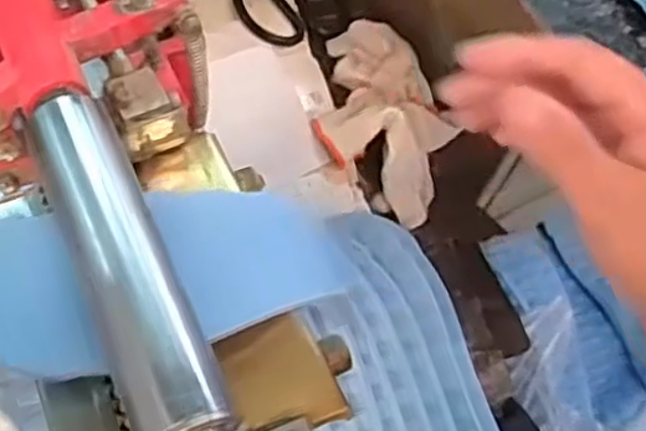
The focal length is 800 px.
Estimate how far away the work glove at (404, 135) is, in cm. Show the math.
Edges: (355, 21), (413, 229)
True size ≈ 17.7 cm
Size in the image = √((413 - 355)² + (229 - 21)²) = 216 px
Distance from the camera = focal length × true size / size in the image = 800 × 17.7 / 216 = 65.6 cm
